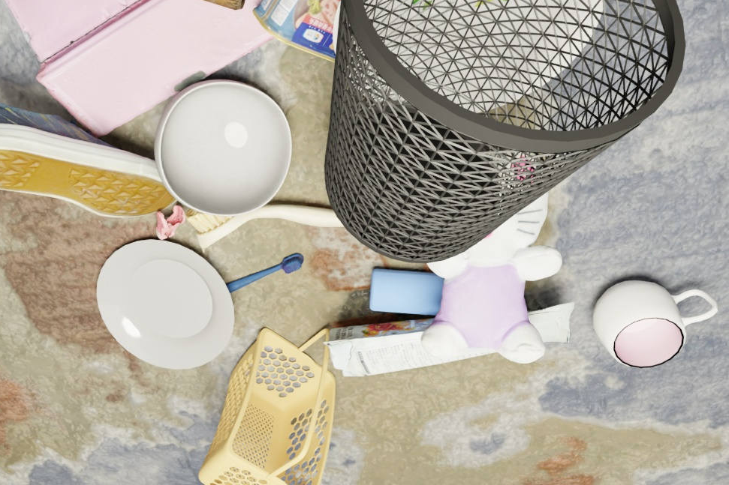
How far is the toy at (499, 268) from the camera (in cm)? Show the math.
Opposite edges: (533, 202), (533, 362)
True span ≈ 16.0 cm
Apparent span = 362 - 202 = 160 px
Focal length ≈ 690 px
Distance = focal length × true span / apparent span = 690 × 16.0 / 160 = 69.0 cm
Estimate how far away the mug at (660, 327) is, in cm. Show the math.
Opposite edges: (592, 311), (717, 311)
True span ≈ 13.6 cm
Apparent span = 717 - 592 = 125 px
Distance = focal length × true span / apparent span = 690 × 13.6 / 125 = 75.1 cm
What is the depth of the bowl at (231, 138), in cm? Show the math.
Opposite edges: (154, 147), (291, 147)
True span ≈ 13.6 cm
Apparent span = 291 - 154 = 137 px
Distance = focal length × true span / apparent span = 690 × 13.6 / 137 = 68.5 cm
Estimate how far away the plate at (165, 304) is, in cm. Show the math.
Opposite edges: (97, 305), (234, 305)
True span ≈ 16.3 cm
Apparent span = 234 - 97 = 137 px
Distance = focal length × true span / apparent span = 690 × 16.3 / 137 = 82.1 cm
